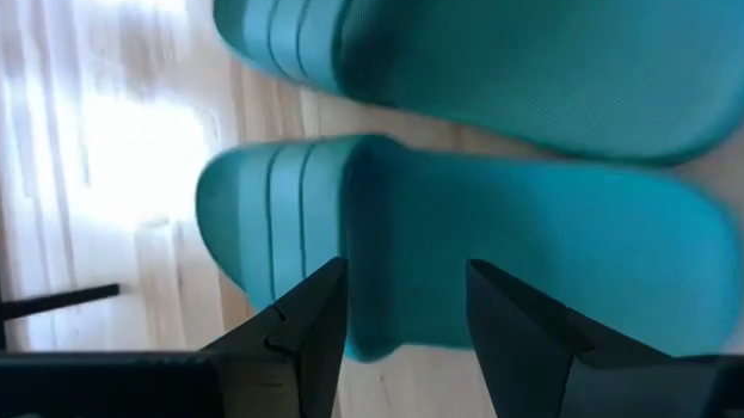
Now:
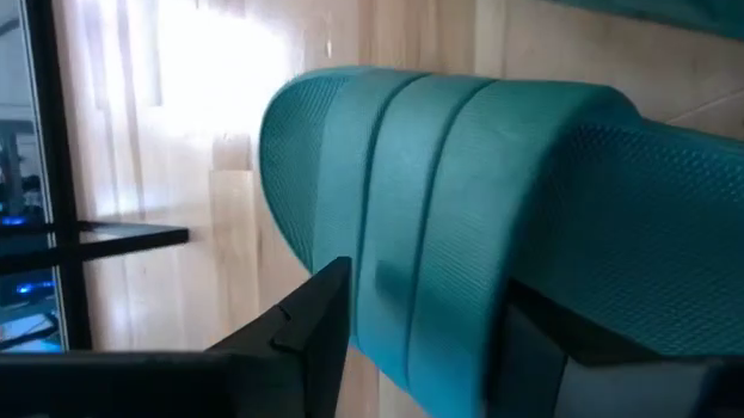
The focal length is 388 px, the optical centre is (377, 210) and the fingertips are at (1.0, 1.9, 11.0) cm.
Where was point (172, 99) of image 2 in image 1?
[100, 180]
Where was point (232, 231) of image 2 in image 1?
[156, 277]
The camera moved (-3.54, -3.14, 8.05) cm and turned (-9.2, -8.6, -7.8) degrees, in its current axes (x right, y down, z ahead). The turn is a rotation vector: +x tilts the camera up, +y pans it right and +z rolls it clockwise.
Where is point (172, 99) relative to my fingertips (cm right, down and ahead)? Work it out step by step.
Same point in image 1: (100, 180)
Lens distortion: small, but the parallax is too slight for a reliable depth
Depth by eye ≈ 25.4 cm
Right of the camera ≈ -13.6 cm
Down from the camera ≈ -7.3 cm
Offset = (right, down, depth) - fingertips = (-13.6, -7.3, 25.4) - (1.0, 1.9, 11.0) = (-14.6, -9.2, 14.4) cm
Between the fingers? no
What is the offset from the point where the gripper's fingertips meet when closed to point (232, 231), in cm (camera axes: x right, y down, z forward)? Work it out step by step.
Same point in image 1: (156, 277)
Lens distortion: small
Without the rotation = (156, 277) rotated by (9.2, 8.6, 7.8) degrees = (227, 187)
Disparity in y = 187 - 231 = -44 px
Pixels from centre = 187 - 210 = -23 px
Depth = (focal length · move down - pixels from centre · move ahead) / disparity = (388 · (-3.14) - (-23) · 8.05) / (-44) = (-1218.32 - (-185.15)) / (-44) = -1033.17 / (-44) = 23.5 cm
Right of the camera = (x - centre x) · depth / focal length = (232 - 377) · 23.5 / 388 = -8.8 cm
Down from the camera = (y - centre y) · depth / focal length = (231 - 210) · 23.5 / 388 = 1.3 cm
Offset = (right, down, depth) - fingertips = (-8.8, 1.3, 23.5) - (1.0, 1.9, 11.0) = (-9.8, -0.6, 12.5) cm
Between the fingers? no
